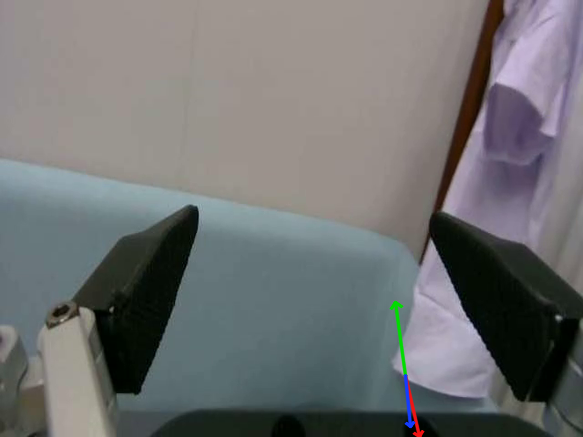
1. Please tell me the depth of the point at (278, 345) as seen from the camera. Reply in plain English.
Seen from the camera, the point at (278, 345) lies at a depth of 30.4 in.
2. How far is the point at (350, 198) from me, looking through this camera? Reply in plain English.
In camera coordinates, the point at (350, 198) has a depth of 30.9 in.
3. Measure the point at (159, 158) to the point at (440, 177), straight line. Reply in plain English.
The vector from the point at (159, 158) to the point at (440, 177) has a length of 29.0 in.
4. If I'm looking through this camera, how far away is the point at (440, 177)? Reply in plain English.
Seen from the camera, the point at (440, 177) lies at a depth of 33.0 in.
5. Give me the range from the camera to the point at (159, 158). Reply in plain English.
The camera sees the point at (159, 158) at a depth of 24.7 in.
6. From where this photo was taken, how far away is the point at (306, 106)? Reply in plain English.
The point at (306, 106) has a depth from the camera of 27.6 in.
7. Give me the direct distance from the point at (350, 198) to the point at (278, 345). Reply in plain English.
Straight-line distance, the point at (350, 198) to the point at (278, 345): 13.6 in.
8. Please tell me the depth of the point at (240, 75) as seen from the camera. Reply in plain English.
The camera sees the point at (240, 75) at a depth of 25.2 in.
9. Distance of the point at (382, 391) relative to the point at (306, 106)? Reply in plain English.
The point at (382, 391) lies at a distance from the point at (306, 106) of about 23.2 in.
